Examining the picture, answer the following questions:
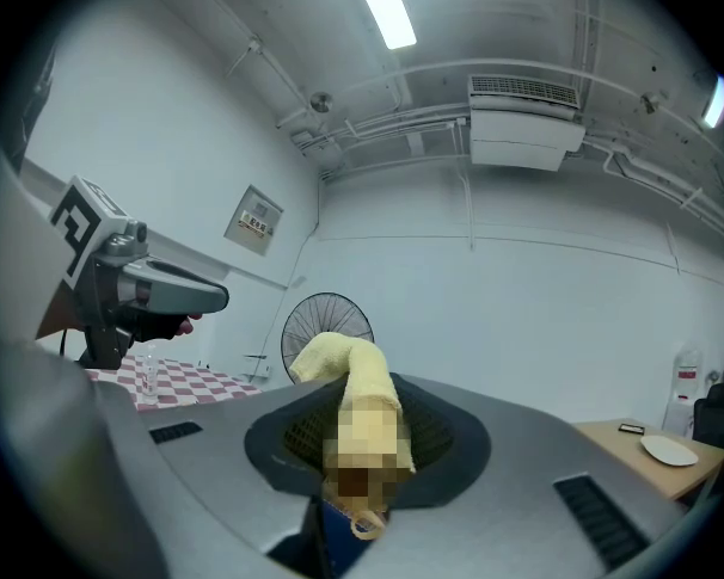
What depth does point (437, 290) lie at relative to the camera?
133.5 centimetres

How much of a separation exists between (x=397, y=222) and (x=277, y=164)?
54.07 inches

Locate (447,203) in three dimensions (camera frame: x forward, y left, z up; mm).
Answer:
(1466, -787, 797)

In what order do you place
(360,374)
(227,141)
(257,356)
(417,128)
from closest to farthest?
(360,374), (227,141), (417,128), (257,356)

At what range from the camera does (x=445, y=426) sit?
0.203 feet

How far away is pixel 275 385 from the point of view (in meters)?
1.65

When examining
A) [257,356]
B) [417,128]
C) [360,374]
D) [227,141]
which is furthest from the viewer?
[257,356]

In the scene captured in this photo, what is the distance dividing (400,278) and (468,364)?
84.9cm

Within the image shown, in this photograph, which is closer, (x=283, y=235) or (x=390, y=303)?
(x=390, y=303)

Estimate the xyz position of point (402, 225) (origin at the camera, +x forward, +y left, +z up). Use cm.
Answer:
(161.3, -37.5, 60.9)

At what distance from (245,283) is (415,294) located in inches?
59.71

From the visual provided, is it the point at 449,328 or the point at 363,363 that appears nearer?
the point at 363,363

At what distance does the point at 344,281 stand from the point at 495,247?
1.35m

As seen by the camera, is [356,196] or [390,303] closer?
[390,303]

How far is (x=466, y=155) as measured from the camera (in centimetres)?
135.0

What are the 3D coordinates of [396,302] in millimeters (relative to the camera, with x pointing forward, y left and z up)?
(1456, -278, -109)

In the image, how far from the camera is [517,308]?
1.04 m

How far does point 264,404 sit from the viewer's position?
67 millimetres

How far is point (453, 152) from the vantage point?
147.8 cm

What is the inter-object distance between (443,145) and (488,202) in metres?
0.89

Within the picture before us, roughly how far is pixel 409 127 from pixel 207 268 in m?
2.19

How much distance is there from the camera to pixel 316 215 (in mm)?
2101

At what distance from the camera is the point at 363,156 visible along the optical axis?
189.6 centimetres
